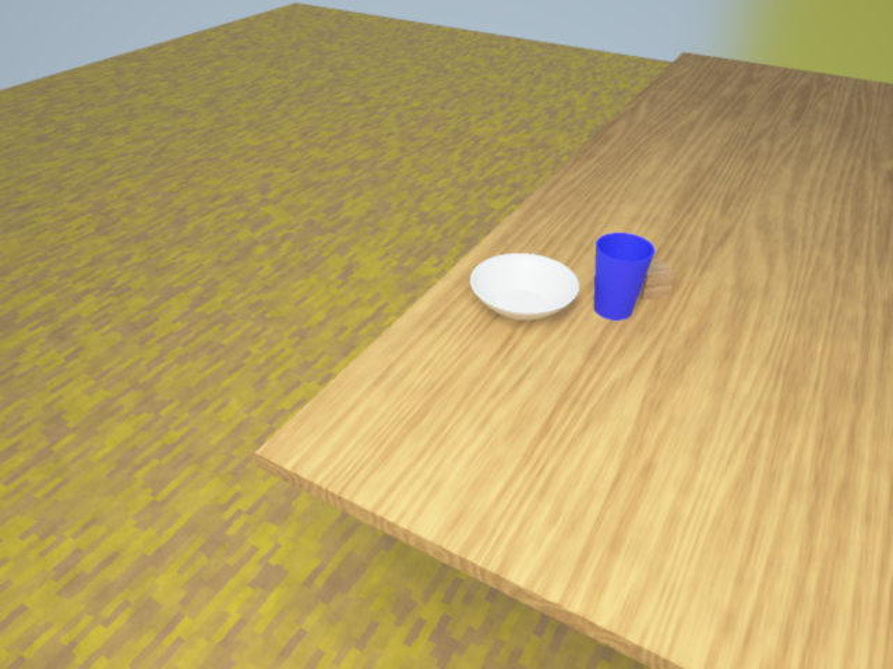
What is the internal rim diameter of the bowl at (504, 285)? 157 mm
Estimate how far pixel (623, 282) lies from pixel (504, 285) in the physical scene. 192 mm
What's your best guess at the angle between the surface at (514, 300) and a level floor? 0 degrees
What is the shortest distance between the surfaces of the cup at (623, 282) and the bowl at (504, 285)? 24 mm
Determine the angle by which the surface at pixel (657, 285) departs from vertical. 0 degrees
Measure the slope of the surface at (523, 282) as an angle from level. 39 degrees
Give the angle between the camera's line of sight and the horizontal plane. 38 degrees
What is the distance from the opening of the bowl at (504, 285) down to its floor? 42 mm
